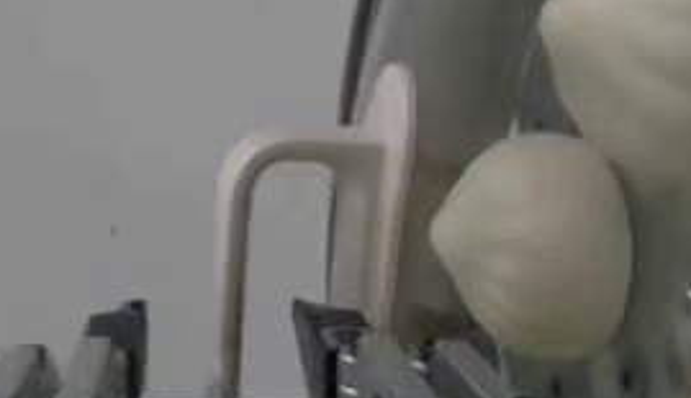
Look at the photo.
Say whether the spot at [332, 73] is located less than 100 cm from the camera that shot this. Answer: yes
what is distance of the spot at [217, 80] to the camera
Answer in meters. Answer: roughly 0.532 m
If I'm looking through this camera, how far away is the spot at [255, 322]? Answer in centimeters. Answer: roughly 57.4 cm
